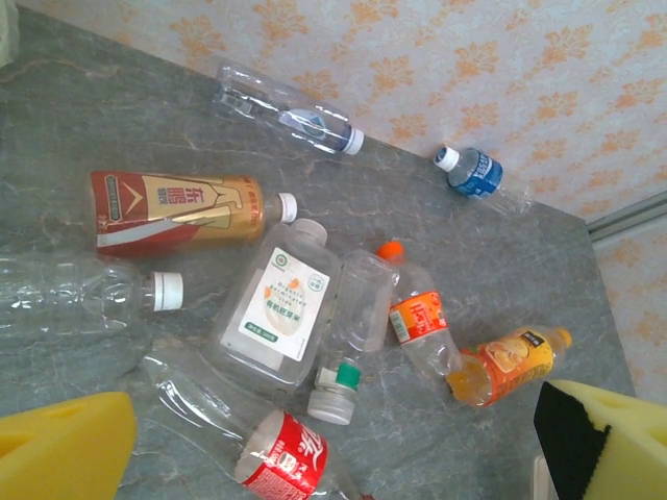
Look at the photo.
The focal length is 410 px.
**Question:** Let me know whether the red-label bottle at 282,458 is farther from the camera than 50 centimeters. (Y/N)
**Answer:** N

**Question:** What's the z-distance of pixel 648,370 from the camera, in cm? Roughly is fine.
**Answer:** about 68 centimeters

**Question:** How far is the white label at 273,306 from where the picture was taken, in cm? Roughly is fine.
**Answer:** about 35 centimeters

**Question:** From the viewpoint of this shot, is the white cap at 169,292 under 69 centimeters away? (Y/N)
**Answer:** Y

**Question:** Compute the depth of the green cap at 347,376 in camera coordinates. Report lengths in cm. Roughly is fine.
**Answer:** about 37 centimeters

**Question:** What's the distance to the red-and-gold bottle at 172,211 from the camera position, in cm? Roughly is fine.
**Answer:** about 32 centimeters

